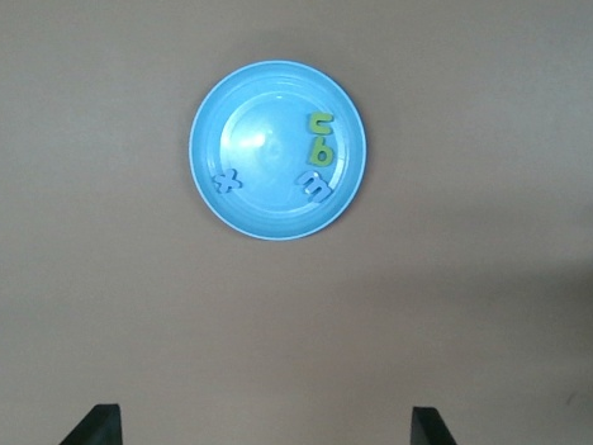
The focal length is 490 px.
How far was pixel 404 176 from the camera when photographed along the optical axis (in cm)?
58.0

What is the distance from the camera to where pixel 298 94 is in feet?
1.849

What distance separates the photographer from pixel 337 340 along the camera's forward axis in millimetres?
608

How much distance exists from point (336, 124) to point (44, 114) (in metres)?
0.343

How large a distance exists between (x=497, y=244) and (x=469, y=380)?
0.177 meters

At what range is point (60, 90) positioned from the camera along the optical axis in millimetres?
580

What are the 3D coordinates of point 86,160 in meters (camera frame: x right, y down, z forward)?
(-0.250, -0.074, 0.589)

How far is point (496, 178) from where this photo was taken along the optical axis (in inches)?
22.69

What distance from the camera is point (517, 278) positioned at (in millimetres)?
591

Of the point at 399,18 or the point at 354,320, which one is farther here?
the point at 354,320

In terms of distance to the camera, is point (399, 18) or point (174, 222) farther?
point (174, 222)

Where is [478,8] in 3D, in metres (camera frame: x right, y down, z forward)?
(0.202, -0.237, 0.554)

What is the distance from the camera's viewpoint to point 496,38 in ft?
1.828

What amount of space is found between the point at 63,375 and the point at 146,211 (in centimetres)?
24.7

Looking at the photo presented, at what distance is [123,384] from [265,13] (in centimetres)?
48.7

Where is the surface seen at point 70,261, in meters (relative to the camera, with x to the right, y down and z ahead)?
(-0.281, 0.049, 0.606)

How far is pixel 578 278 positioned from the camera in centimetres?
58.9

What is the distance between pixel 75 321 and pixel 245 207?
265mm

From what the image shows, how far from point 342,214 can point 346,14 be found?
0.737 feet

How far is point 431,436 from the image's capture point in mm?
127

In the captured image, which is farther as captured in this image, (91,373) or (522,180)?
(91,373)
